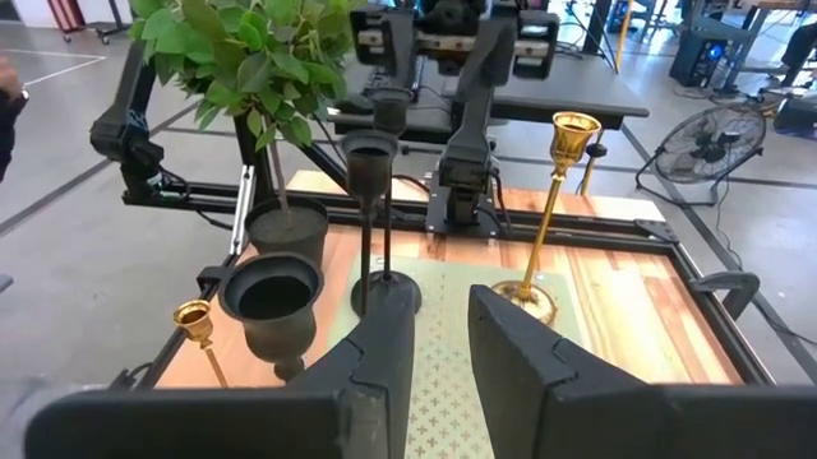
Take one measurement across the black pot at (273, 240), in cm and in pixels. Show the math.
True size: about 12.4 cm
Edge pixels: (246, 217), (325, 235)
Size in pixels = sqrt((325 - 246)^2 + (235 - 217)^2) = 81 px
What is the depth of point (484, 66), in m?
0.34
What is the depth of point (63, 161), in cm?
254.8
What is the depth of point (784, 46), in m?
3.93
